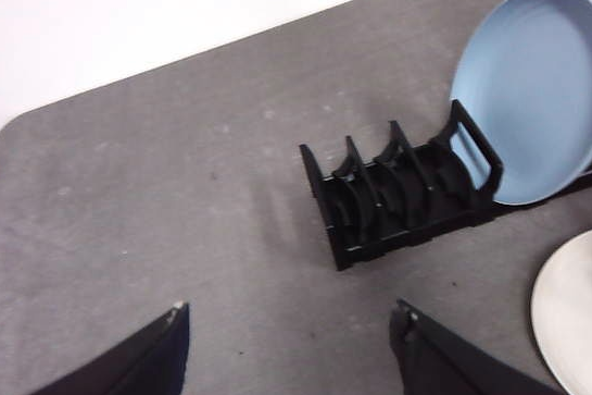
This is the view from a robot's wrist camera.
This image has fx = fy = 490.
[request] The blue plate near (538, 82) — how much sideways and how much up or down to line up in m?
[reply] 0.236 m to the right, then 0.028 m up
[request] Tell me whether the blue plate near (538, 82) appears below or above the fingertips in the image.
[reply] above
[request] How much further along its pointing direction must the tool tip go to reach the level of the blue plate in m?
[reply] 0.375 m
